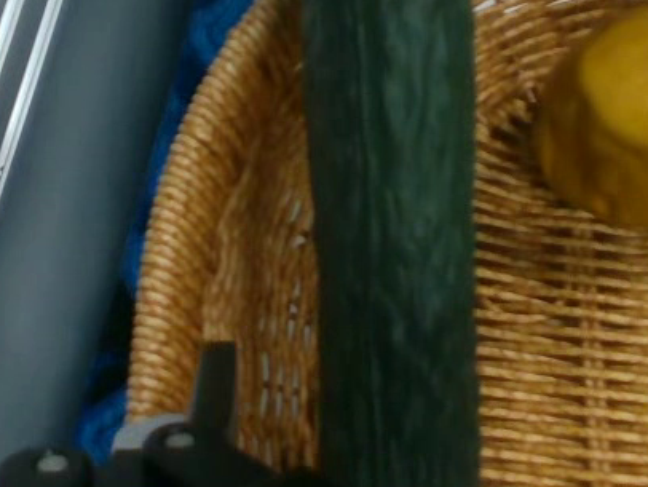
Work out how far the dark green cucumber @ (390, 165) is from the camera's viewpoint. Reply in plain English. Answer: That's 20.7cm.
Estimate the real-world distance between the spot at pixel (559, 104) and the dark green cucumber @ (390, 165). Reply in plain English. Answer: That's roughly 6.8cm.
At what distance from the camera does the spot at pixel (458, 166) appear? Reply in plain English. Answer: Roughly 21.2cm from the viewpoint.
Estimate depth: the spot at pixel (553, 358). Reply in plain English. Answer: About 27.4cm from the camera.
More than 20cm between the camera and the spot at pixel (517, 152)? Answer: yes
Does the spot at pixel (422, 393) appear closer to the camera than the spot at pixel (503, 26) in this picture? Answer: yes
